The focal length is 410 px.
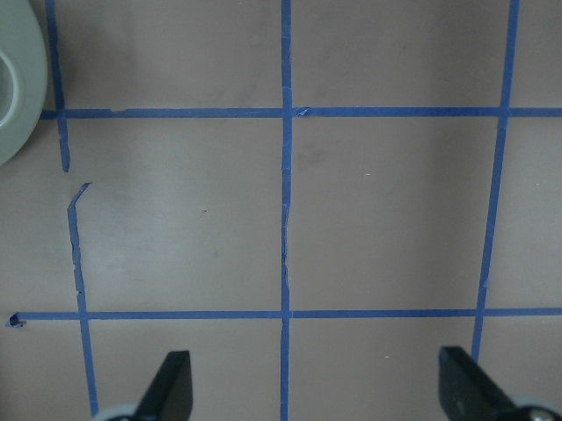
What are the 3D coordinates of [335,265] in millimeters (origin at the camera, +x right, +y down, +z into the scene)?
(65, 66, 484)

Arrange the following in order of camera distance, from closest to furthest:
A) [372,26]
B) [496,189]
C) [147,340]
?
[372,26], [496,189], [147,340]

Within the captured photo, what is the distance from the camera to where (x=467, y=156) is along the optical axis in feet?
1.492

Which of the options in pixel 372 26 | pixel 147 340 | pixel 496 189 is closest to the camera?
pixel 372 26

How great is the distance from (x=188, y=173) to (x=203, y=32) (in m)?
0.149

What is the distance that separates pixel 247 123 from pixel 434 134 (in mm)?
205

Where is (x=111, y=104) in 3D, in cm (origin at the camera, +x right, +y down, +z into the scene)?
(-18.2, -11.4, 43.9)

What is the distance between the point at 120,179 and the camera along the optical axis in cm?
45.7

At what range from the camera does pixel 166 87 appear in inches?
17.15

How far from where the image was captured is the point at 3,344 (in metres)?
0.501

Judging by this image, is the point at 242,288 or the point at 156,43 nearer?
the point at 156,43

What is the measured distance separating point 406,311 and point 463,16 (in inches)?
13.24

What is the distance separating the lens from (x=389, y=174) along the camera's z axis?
45.9cm

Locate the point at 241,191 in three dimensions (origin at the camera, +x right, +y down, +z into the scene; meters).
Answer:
(-0.045, -0.022, 0.462)

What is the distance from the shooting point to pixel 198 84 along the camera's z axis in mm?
435

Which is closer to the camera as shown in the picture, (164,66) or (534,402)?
(164,66)

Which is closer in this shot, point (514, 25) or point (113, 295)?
point (514, 25)

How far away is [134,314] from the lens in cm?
49.5

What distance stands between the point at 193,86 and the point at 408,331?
0.385 metres

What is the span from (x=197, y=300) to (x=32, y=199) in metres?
0.219

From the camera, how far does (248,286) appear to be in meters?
0.489

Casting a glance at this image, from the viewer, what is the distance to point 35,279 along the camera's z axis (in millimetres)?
483

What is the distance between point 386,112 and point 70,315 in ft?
1.444
